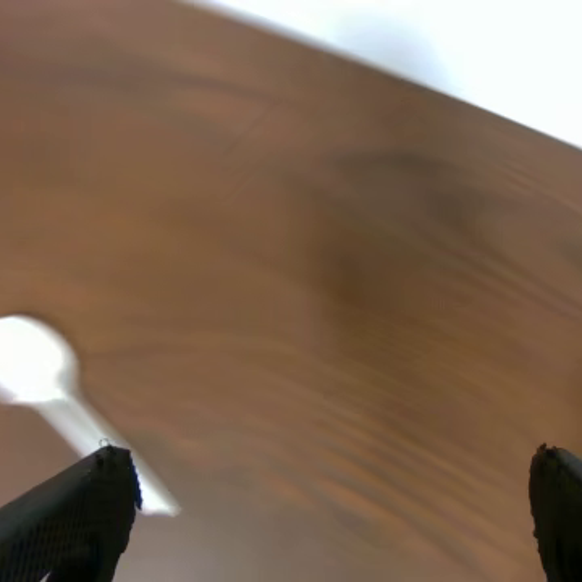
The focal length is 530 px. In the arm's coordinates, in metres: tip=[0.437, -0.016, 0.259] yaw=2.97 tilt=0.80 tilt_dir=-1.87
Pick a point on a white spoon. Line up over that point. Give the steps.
White spoon: at (20, 362)
Going straight down, the gripper lands at: (274, 473)
Gap right in the image ~ -0.171 m
Gap up in the image ~ 0.068 m
Image right, in the arm's axes = (cos(yaw), sin(yaw)) = (cos(2.97), sin(2.97)) = (-0.985, 0.171)
Image up, in the arm's axes = (-sin(yaw), cos(yaw)) = (-0.171, -0.985)
Move = gap right * image right + gap up * image up = -0.171 * (-0.985, 0.171) + 0.068 * (-0.171, -0.985) = (0.157, -0.096) m
Target = tip + move = (0.437, -0.016) + (0.157, -0.096) = (0.594, -0.112) m
Distance to move = sqrt(0.157**2 + (-0.096)**2) = 0.184 m
Lined up before moving (within 0.02 m)? 0.184 >= 0.02, so no
